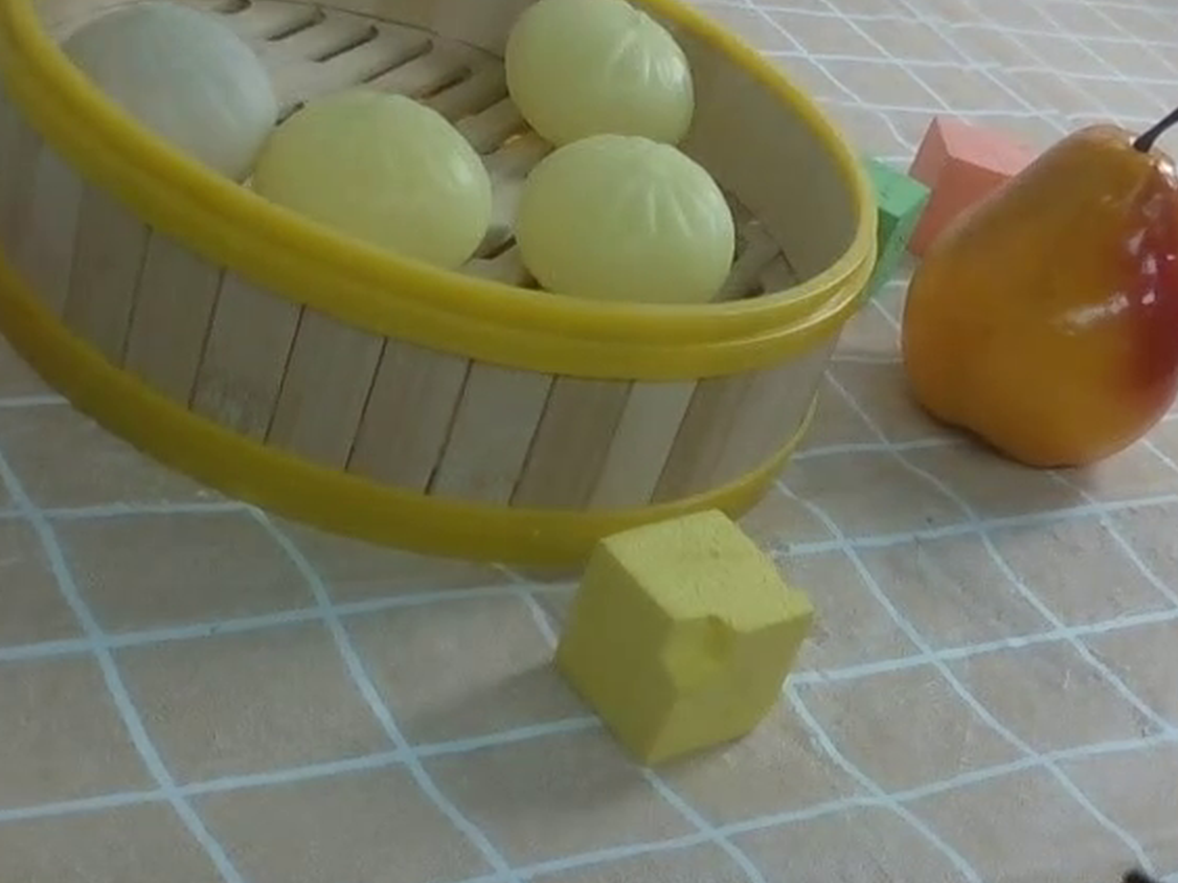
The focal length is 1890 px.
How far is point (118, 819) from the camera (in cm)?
32.7
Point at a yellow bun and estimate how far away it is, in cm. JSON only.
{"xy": [620, 216], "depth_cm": 45.6}
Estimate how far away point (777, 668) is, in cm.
39.1
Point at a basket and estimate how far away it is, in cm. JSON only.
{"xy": [444, 411], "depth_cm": 39.9}
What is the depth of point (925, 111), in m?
0.751
